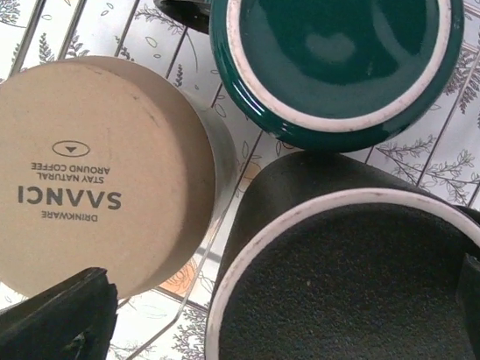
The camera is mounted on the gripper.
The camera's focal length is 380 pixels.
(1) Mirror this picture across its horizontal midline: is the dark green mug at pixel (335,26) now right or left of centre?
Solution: right
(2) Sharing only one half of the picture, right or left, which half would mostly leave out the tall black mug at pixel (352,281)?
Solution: left
